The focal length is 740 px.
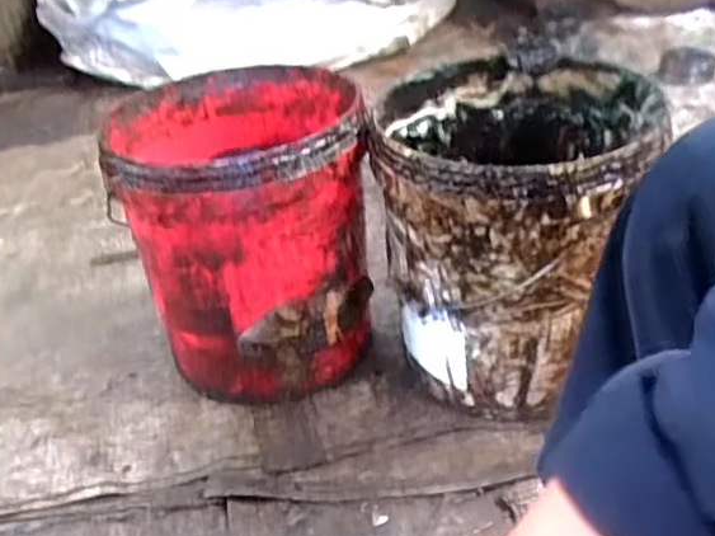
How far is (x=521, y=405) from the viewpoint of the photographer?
0.840 m

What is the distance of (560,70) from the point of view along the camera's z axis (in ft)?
2.832

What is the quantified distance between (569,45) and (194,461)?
1.267 meters

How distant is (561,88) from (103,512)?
70.3cm

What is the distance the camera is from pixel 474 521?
74.8cm

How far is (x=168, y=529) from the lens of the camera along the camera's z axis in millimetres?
776

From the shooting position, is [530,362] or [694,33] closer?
[530,362]

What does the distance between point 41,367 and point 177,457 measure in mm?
301

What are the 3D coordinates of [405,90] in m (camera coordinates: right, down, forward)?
(0.059, -0.216, 0.907)

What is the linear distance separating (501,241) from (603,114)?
25.8 cm

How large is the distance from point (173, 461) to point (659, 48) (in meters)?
1.358

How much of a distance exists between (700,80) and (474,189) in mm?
1025

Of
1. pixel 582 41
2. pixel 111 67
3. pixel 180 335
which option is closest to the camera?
pixel 180 335

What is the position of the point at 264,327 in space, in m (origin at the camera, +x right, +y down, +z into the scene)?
(-0.103, 0.066, 0.824)

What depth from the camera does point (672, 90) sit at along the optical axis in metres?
1.458

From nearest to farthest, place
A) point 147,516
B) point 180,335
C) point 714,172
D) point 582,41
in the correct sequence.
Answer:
point 714,172
point 147,516
point 180,335
point 582,41

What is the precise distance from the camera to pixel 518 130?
0.919m

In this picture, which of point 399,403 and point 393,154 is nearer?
point 393,154

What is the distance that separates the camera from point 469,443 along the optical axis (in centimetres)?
83.3

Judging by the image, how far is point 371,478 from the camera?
80.5 cm

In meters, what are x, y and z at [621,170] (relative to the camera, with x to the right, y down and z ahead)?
(0.237, -0.087, 0.674)

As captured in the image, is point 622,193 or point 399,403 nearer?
point 622,193

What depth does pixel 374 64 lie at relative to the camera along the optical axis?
173.6 cm
